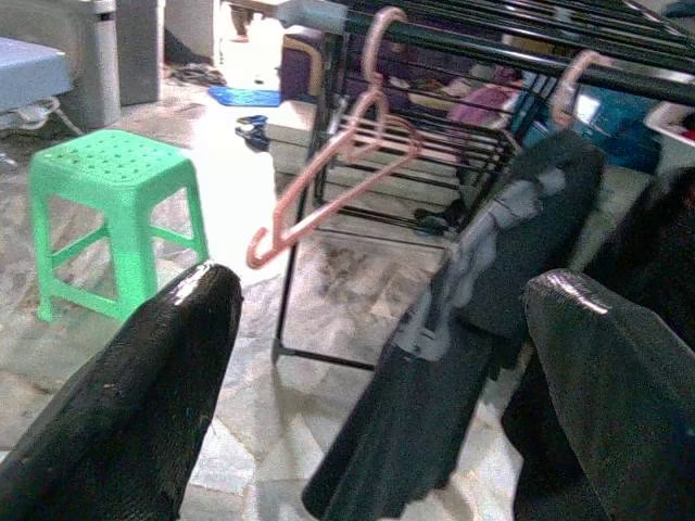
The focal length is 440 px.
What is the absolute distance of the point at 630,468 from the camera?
0.068 metres

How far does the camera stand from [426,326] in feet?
1.248

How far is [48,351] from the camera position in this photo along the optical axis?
952 mm

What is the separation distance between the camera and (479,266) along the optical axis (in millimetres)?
379

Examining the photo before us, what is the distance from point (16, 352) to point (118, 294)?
0.271 m

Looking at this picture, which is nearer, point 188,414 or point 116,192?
point 188,414

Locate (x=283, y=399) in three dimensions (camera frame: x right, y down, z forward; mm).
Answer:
(-140, 310, 952)

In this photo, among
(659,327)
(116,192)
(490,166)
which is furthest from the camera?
(490,166)

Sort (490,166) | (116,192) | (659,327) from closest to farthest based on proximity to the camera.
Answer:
(659,327), (116,192), (490,166)

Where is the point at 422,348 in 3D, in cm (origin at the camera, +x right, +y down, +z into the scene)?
(6.6, 8.2, 39.0)

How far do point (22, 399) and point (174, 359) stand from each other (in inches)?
40.63

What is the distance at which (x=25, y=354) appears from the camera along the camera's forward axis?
94.0 cm

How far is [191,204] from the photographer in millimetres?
1025

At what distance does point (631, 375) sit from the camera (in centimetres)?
6.6

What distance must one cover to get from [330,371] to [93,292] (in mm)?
634

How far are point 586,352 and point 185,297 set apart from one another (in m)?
0.072

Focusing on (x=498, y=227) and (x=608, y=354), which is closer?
(x=608, y=354)

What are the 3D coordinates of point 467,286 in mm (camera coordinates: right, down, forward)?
(103, 25, 381)

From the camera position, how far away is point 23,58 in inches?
16.95

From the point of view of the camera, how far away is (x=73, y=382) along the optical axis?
0.063 m

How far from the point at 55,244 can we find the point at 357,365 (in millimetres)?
912

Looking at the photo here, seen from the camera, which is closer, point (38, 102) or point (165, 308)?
point (165, 308)

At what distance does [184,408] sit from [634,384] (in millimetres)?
72
